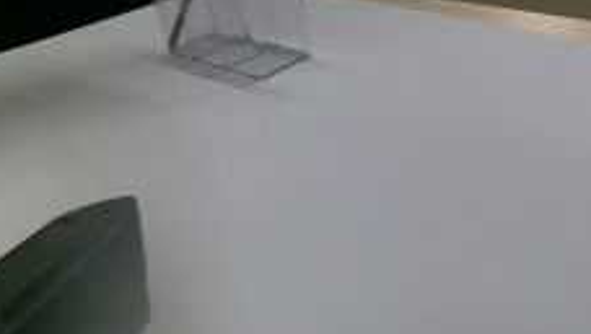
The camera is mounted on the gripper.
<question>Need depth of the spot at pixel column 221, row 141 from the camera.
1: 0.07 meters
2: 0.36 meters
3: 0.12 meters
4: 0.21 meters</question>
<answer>2: 0.36 meters</answer>
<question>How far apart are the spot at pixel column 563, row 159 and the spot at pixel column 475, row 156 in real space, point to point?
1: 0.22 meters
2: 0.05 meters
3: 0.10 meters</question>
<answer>2: 0.05 meters</answer>
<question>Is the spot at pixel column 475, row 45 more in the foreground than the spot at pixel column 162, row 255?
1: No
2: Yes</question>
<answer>1: No</answer>
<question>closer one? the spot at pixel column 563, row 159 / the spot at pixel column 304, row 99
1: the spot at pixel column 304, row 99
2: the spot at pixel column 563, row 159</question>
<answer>2: the spot at pixel column 563, row 159</answer>
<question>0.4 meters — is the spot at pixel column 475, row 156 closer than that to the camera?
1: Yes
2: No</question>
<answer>1: Yes</answer>
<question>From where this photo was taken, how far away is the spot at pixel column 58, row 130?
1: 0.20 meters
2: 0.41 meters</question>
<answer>2: 0.41 meters</answer>
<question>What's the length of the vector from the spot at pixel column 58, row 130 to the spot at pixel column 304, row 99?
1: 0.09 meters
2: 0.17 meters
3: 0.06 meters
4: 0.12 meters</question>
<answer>2: 0.17 meters</answer>
